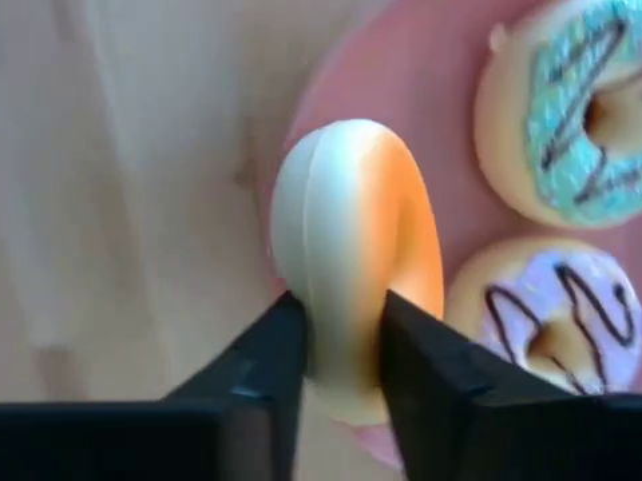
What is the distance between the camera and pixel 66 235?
0.466 ft

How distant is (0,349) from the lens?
0.144m

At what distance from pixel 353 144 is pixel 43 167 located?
0.105m

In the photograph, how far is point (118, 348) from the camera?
15.4 cm

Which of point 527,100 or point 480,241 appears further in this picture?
point 480,241

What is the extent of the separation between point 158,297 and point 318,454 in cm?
9.6

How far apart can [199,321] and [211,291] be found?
0.040ft

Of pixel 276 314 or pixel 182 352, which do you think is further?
pixel 182 352

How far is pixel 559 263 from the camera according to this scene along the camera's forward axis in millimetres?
153

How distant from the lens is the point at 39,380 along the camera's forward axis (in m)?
0.149

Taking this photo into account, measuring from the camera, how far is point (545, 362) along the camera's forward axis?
6.45 inches

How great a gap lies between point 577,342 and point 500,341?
3.3 cm

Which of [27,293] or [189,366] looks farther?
[189,366]

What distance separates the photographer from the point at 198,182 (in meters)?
0.149

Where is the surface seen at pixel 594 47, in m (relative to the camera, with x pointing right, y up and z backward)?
(0.084, 0.059, -0.136)

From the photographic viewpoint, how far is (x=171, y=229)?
0.150 m

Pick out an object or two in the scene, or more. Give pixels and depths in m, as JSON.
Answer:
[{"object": "orange donut", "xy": [351, 267], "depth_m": 0.090}]

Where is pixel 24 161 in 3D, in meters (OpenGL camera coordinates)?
(-0.095, 0.026, -0.136)
